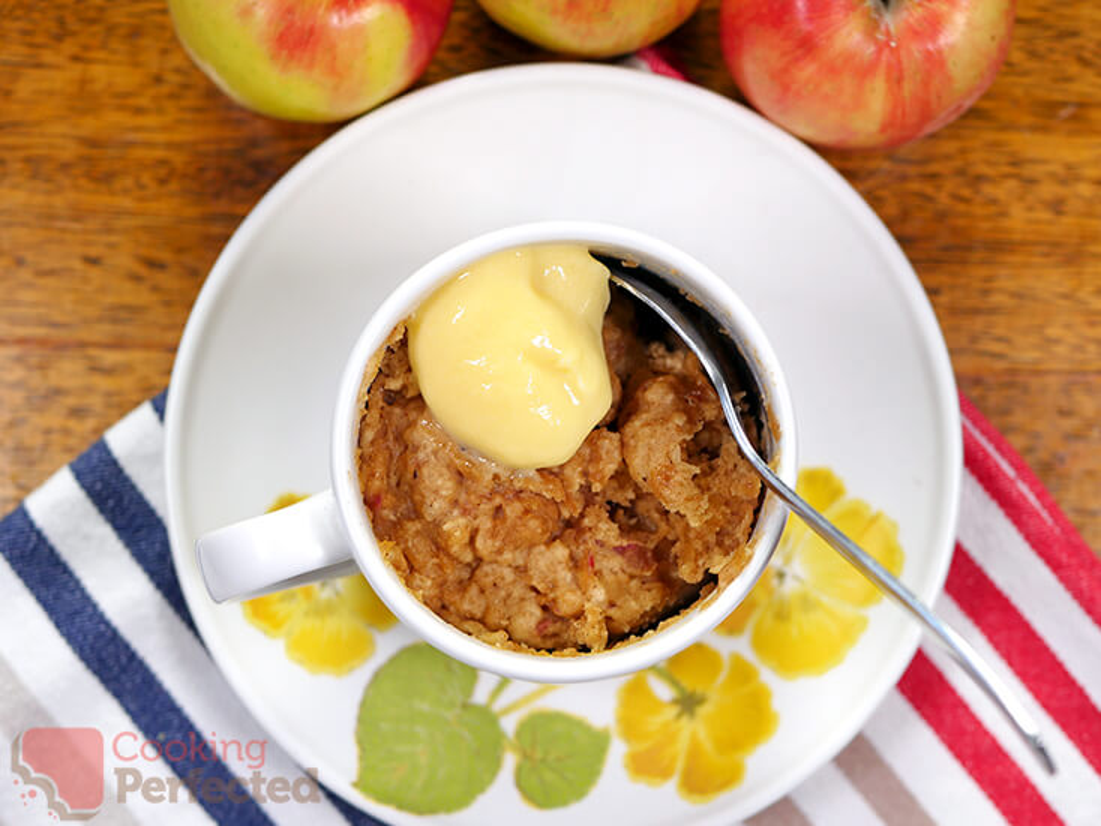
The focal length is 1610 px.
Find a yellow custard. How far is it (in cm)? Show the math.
Position in the image: (516, 354)
Edge pixels: (495, 460), (539, 245)
Span in pixels = √((539 − 495)² + (460 − 245)²) = 219 px
Real span ≈ 4.0 cm
Depth = focal length × real span / span in pixels = 1610 × 4.0 / 219 = 29.4 cm
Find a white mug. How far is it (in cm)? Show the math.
Position in the image: (345, 513)
Edge pixels: (206, 580), (782, 374)
Span in pixels = √((782 − 206)² + (580 − 374)²) = 612 px
Real span ≈ 11.1 cm
Depth = focal length × real span / span in pixels = 1610 × 11.1 / 612 = 29.2 cm
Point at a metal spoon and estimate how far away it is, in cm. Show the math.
Position in the image: (860, 559)
Edge pixels: (594, 254), (1053, 771)
Span in pixels = √((1053 − 594)² + (771 − 254)²) = 691 px
Real span ≈ 12.9 cm
Depth = focal length × real span / span in pixels = 1610 × 12.9 / 691 = 30.1 cm
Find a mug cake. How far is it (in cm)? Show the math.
Position in the image: (549, 457)
Edge pixels: (423, 302), (678, 613)
Span in pixels = √((678 − 423)² + (613 − 302)²) = 402 px
Real span ≈ 7.7 cm
Depth = focal length × real span / span in pixels = 1610 × 7.7 / 402 = 30.8 cm
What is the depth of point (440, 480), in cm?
30.7
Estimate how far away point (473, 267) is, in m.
0.294
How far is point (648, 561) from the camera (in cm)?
31.4
